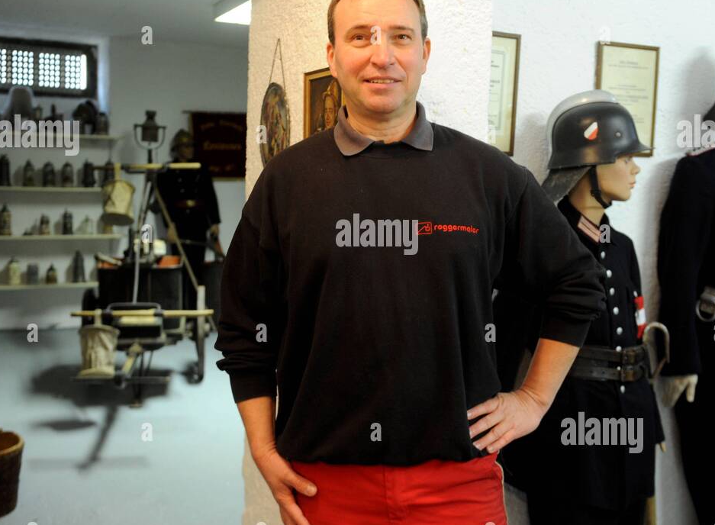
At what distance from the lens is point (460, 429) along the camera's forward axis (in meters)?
1.35

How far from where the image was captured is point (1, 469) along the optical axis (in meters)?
3.43

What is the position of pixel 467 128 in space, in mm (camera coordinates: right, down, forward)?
(267, -324, 1883)

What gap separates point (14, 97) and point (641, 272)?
6919mm

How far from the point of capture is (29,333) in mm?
7595

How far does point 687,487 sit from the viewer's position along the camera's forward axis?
2729 mm

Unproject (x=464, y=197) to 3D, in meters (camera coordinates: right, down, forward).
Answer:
(0.19, -0.12, 1.39)

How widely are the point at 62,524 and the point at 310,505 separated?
2.44 m

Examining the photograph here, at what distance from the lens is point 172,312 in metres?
5.33

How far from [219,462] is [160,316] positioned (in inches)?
53.9

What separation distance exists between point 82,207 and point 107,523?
216 inches

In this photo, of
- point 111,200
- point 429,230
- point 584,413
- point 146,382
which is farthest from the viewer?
point 111,200

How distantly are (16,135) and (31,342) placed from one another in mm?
2672

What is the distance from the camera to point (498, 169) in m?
1.46

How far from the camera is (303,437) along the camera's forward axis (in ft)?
4.53

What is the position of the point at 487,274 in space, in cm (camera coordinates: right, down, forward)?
(24, 2, 142)

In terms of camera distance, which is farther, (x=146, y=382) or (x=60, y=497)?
(x=146, y=382)

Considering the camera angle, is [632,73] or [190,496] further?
[190,496]

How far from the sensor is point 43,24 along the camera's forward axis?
7583mm

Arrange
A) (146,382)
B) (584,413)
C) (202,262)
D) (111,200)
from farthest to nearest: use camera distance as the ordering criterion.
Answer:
(202,262), (111,200), (146,382), (584,413)

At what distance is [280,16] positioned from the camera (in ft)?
7.50

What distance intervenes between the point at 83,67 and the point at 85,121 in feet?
2.26
